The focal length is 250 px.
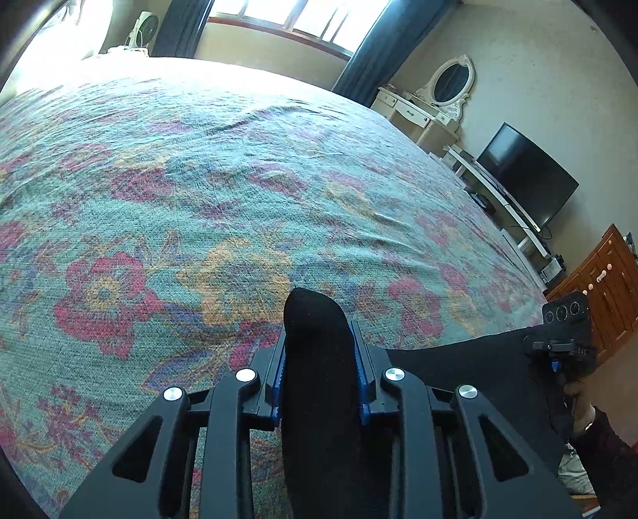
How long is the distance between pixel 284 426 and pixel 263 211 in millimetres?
177

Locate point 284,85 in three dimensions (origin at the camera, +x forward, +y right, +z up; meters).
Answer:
(0.771, -0.136, 0.724)

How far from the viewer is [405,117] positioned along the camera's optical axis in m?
2.05

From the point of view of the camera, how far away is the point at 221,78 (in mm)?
540

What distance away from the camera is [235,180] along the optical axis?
226 mm

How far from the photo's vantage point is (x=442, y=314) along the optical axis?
229mm

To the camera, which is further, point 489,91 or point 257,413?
point 489,91

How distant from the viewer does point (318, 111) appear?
60.5cm

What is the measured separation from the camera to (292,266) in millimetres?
183

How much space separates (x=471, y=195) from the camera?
1.57 meters

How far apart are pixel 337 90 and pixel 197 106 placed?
9.049 feet

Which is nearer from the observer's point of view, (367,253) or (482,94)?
(367,253)

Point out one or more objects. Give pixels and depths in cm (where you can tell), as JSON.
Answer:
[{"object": "black pants", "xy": [317, 383], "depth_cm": 10.5}, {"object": "wooden cabinet", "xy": [598, 288]}, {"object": "TV", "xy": [526, 176]}, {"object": "bed", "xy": [239, 192], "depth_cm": 22.0}, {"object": "flat dark band", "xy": [471, 359]}, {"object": "dresser", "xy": [431, 108], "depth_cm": 204.7}]

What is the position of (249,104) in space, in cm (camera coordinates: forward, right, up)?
(42.5, -14.8, 34.7)

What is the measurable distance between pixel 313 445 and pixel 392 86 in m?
3.26

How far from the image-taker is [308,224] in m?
0.23

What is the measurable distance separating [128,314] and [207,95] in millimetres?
501

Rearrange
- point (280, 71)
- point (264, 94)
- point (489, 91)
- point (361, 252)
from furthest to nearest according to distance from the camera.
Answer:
point (280, 71)
point (489, 91)
point (264, 94)
point (361, 252)
